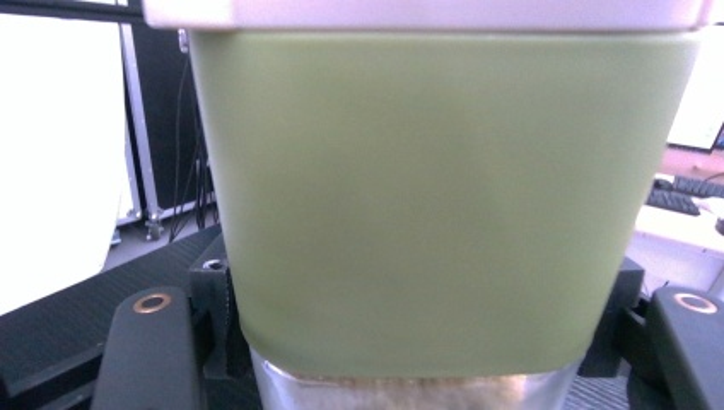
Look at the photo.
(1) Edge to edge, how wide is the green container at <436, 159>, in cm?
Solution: 6.2 centimetres
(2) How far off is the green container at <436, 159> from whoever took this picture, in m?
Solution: 0.049 metres
